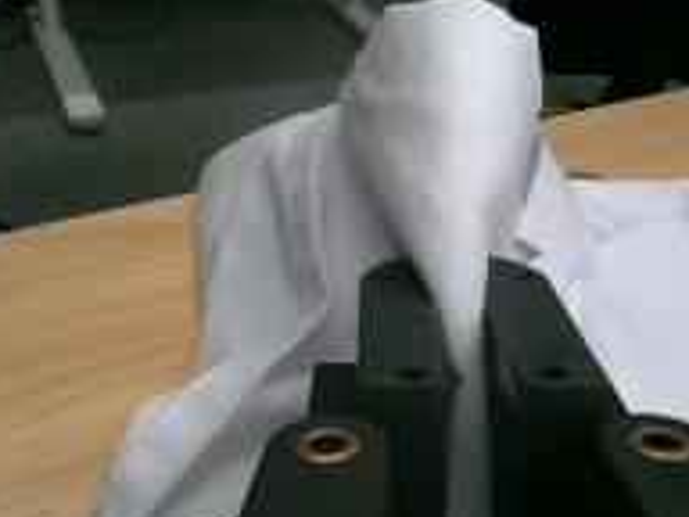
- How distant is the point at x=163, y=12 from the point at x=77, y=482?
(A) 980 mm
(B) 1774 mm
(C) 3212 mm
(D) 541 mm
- B
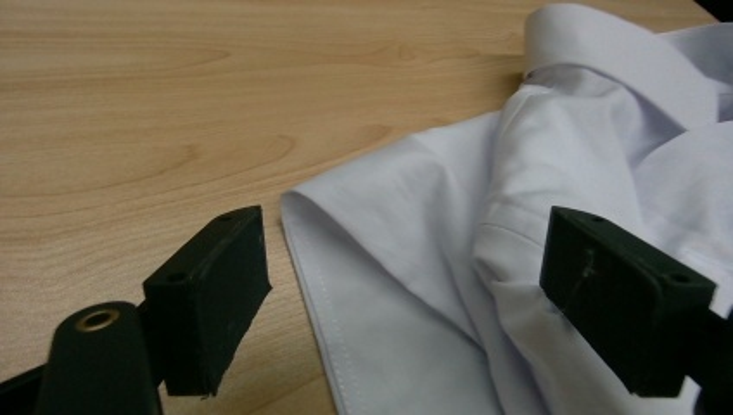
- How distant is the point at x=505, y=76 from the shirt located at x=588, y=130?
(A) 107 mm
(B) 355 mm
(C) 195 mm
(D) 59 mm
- A
